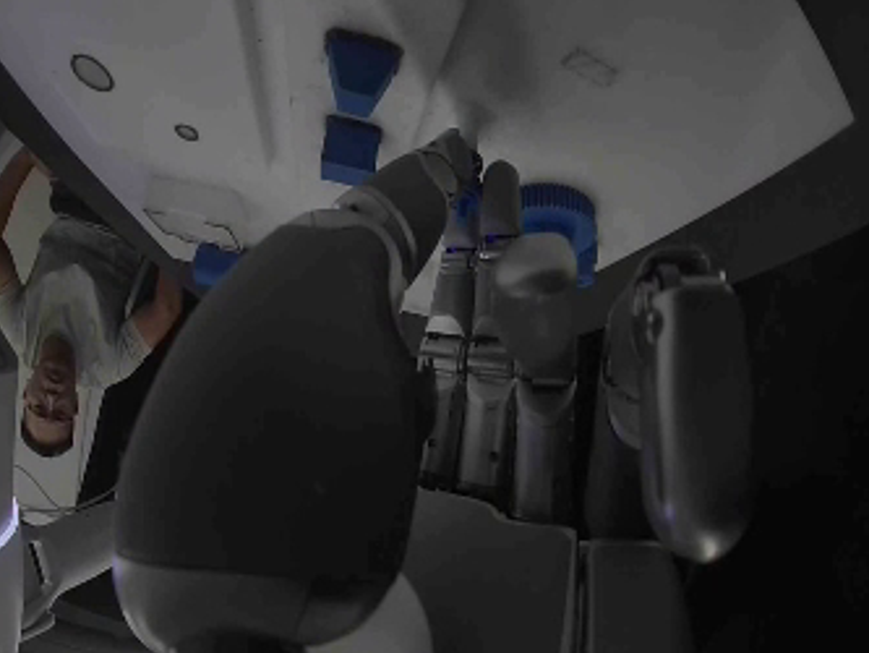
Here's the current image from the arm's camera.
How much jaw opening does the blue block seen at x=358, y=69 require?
0.7 in
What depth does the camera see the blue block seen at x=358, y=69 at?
3.7 in
